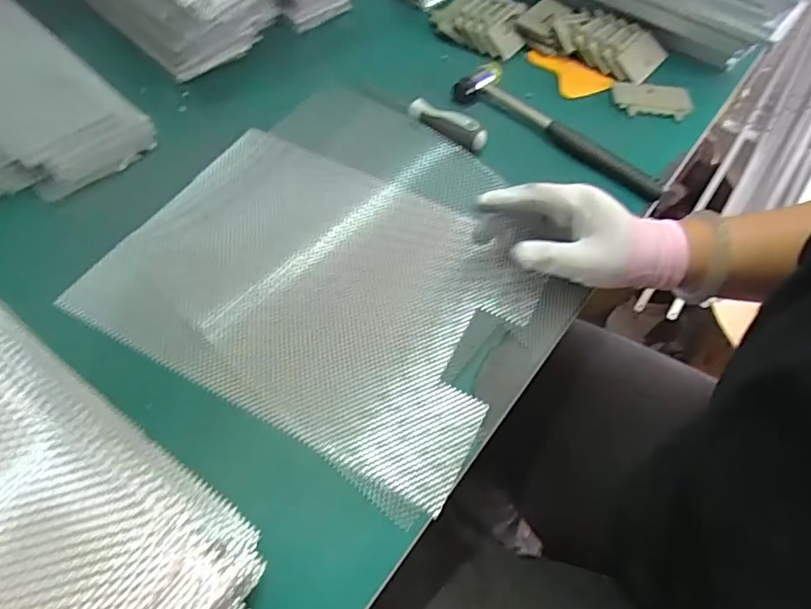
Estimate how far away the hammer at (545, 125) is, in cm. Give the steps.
Edges: (456, 82), (663, 189)
True span parallel to the image plane ~ 24.7 cm
Span in the image = sqrt((663 - 456)**2 + (189 - 82)**2) = 233 px
Focal length ~ 520 px
Distance from the camera = focal length * true span / span in the image = 520 * 24.7 / 233 = 55.1 cm
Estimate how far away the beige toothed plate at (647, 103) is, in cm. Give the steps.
Edges: (611, 96), (693, 105)
True span parallel to the image plane ~ 9.3 cm
Span in the image = sqrt((693 - 611)**2 + (105 - 96)**2) = 82 px
Distance from the camera = focal length * true span / span in the image = 520 * 9.3 / 82 = 59.0 cm
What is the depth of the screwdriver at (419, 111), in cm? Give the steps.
Edges: (361, 87), (482, 151)
True span parallel to the image plane ~ 14.1 cm
Span in the image = sqrt((482 - 361)**2 + (151 - 87)**2) = 137 px
Distance from the camera = focal length * true span / span in the image = 520 * 14.1 / 137 = 53.5 cm
